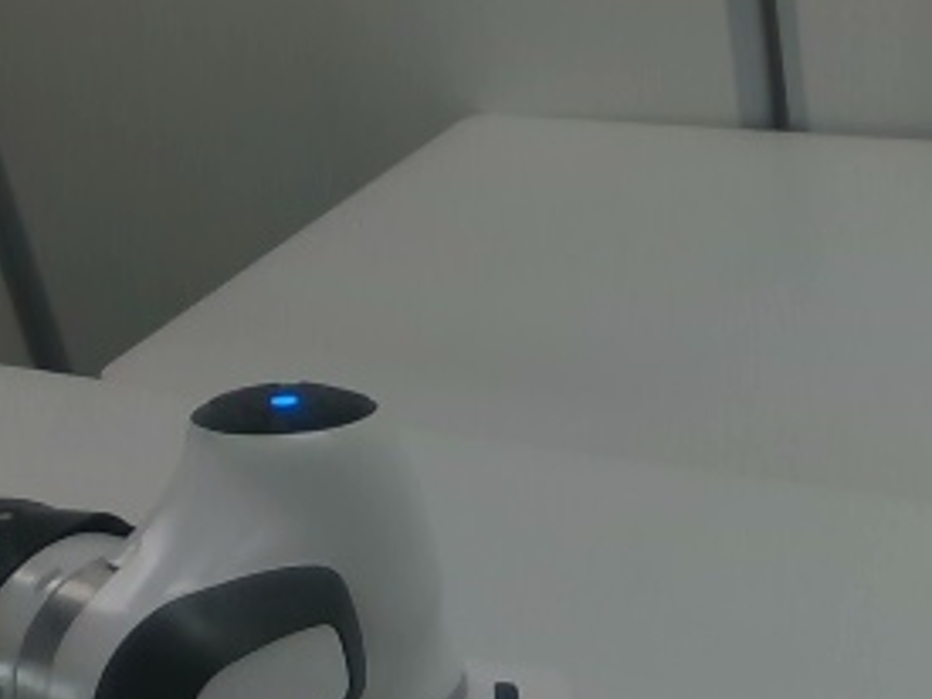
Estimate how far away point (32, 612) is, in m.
0.73
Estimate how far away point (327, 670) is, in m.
0.76
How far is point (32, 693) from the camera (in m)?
0.72
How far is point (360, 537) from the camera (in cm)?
77.2
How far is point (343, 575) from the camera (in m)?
0.77
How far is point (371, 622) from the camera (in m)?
0.79
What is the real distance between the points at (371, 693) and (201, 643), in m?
0.10
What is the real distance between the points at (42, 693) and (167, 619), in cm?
5.3
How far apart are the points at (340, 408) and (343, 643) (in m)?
0.09
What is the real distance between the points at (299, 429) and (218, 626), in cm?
8.1
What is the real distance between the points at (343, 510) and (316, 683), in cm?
6.5
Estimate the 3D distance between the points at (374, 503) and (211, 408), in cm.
7.0
